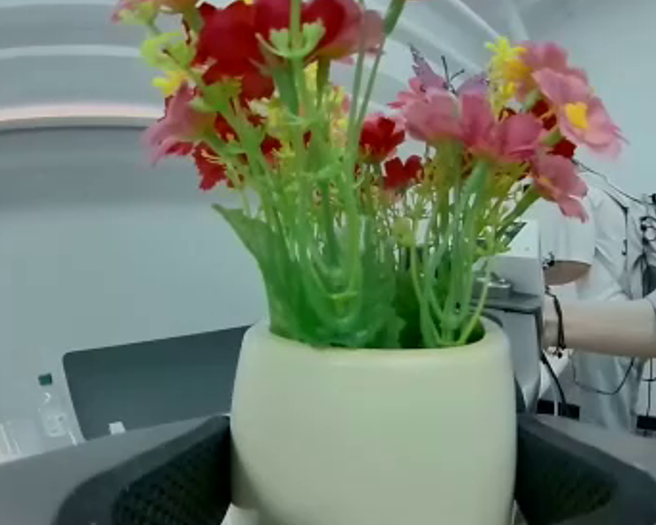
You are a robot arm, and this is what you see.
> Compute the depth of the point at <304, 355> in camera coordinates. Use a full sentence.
The depth of the point at <304, 355> is 6.1 cm.
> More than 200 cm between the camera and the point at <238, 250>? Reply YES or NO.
NO
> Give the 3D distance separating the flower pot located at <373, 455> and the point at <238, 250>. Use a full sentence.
The segment joining the flower pot located at <373, 455> and the point at <238, 250> has a length of 106.9 cm.
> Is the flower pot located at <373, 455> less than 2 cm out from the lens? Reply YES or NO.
NO
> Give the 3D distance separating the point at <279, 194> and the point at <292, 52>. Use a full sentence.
Between the point at <279, 194> and the point at <292, 52>, the distance is 3.2 cm.
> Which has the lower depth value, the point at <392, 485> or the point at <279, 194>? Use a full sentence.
Between the point at <392, 485> and the point at <279, 194>, the one that comes first in depth is the point at <392, 485>.
